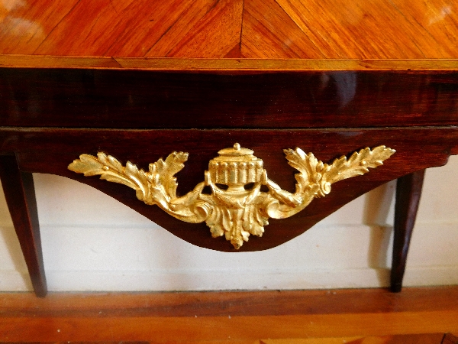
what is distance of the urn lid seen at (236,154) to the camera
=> It's roughly 0.408 m from the lens.
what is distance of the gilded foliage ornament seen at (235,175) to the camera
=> It's roughly 0.413 m from the lens.
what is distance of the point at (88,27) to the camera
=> It's roughly 0.378 m from the lens.
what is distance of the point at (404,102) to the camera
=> It's roughly 0.393 m from the lens.
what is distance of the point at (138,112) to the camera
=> It's roughly 0.390 m from the lens.
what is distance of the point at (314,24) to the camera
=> It's roughly 0.378 m from the lens.
